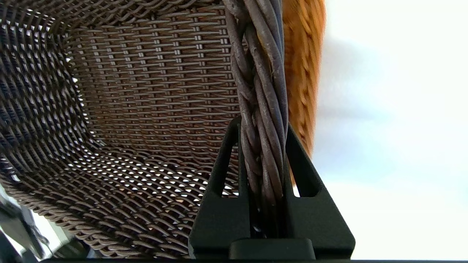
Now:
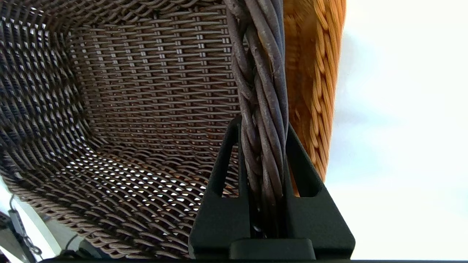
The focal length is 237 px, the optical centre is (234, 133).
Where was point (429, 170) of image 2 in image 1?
[408, 164]
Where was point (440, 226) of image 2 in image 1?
[418, 215]
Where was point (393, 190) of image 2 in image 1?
[377, 182]
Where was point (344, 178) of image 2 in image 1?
[333, 171]
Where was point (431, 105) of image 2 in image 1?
[409, 104]
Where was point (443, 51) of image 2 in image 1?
[418, 57]
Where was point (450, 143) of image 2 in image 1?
[426, 139]
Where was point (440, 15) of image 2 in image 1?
[414, 25]
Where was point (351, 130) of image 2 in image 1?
[339, 127]
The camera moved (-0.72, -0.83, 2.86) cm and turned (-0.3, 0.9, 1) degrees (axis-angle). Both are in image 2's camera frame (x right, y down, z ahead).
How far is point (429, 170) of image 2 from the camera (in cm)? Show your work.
Match in image 1: (408, 164)
Lens distortion: small
Corrected for the turn = (408, 164) rotated by (0.3, -0.9, -1) degrees = (403, 159)
Parallax in x = 403 - 429 = -26 px
Pixels from centre = 403 - 234 = 169 px
Depth = (focal length × move right - pixels from centre × move ahead) / parallax = (237 × (-0.72) - 169 × 2.86) / (-26) = (-170.64 - 483.34) / (-26) = -653.98 / (-26) = 25.2 cm
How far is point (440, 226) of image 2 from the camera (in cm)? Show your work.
Match in image 1: (418, 215)
Lens distortion: small
Corrected for the turn = (418, 215) rotated by (0.3, -0.9, -1) degrees = (413, 209)
Parallax in x = 413 - 440 = -27 px
Pixels from centre = 413 - 234 = 179 px
Depth = (focal length × move right - pixels from centre × move ahead) / parallax = (237 × (-0.72) - 179 × 2.86) / (-27) = (-170.64 - 511.94) / (-27) = -682.58 / (-27) = 25.3 cm
